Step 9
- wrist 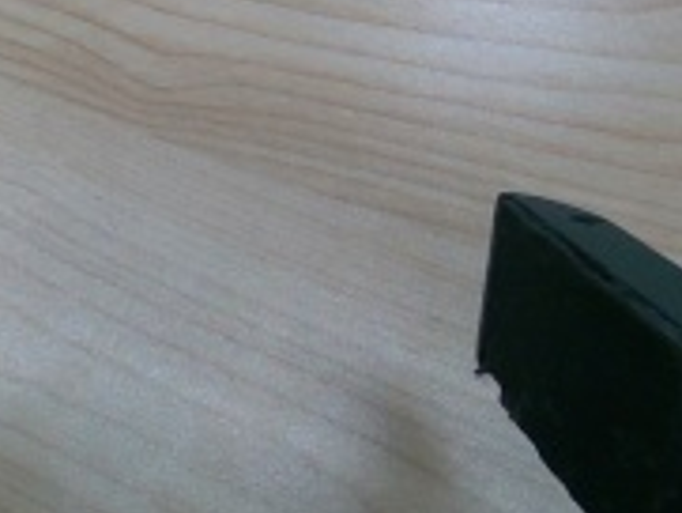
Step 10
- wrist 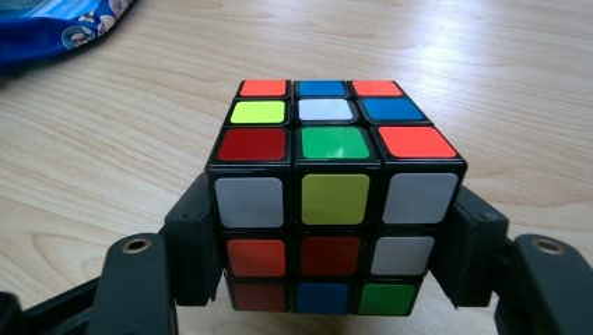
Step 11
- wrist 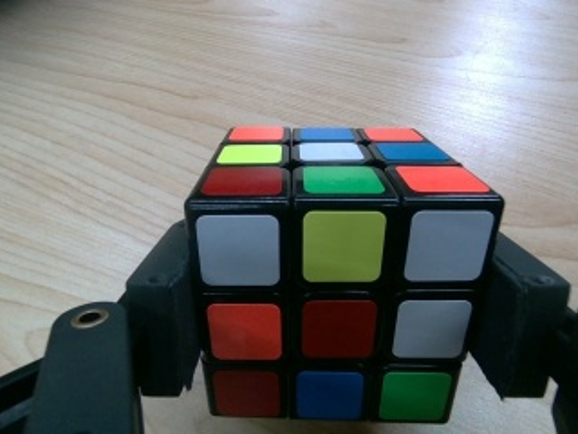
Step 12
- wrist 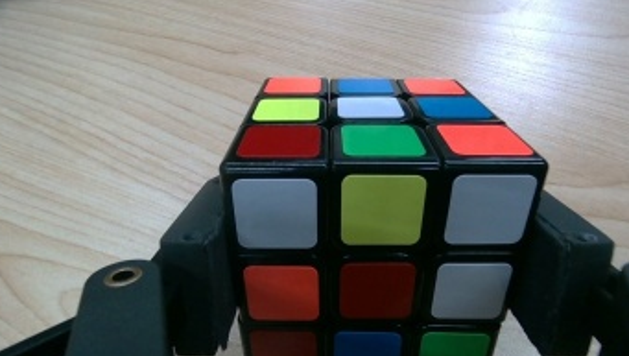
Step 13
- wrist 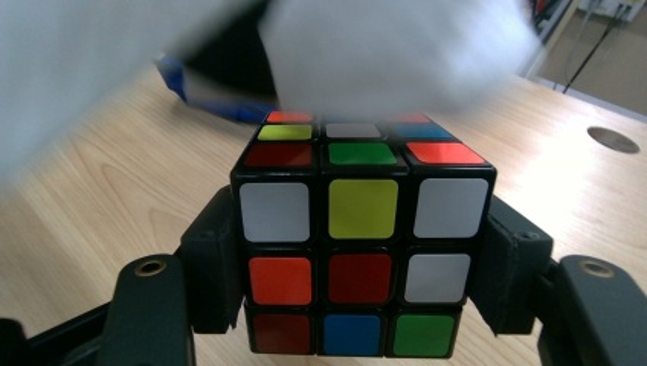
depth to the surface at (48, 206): 19.7 cm
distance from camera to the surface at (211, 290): 6.6 cm
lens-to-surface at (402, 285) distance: 7.7 cm
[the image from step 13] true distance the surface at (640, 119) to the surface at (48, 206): 172.1 cm
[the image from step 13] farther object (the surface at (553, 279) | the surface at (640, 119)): The surface at (640, 119)
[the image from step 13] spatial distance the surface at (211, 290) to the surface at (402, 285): 4.2 cm
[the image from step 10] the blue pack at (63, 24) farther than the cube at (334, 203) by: 14.4 cm
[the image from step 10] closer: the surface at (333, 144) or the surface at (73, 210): The surface at (333, 144)
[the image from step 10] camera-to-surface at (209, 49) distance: 22.8 cm
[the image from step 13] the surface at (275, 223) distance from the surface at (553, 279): 5.7 cm
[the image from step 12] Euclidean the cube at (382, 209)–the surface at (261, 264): 2.5 cm
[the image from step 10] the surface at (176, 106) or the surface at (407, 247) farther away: The surface at (176, 106)
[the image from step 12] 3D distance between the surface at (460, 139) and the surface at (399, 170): 1.6 cm
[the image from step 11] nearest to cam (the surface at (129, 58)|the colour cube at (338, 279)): The colour cube at (338, 279)
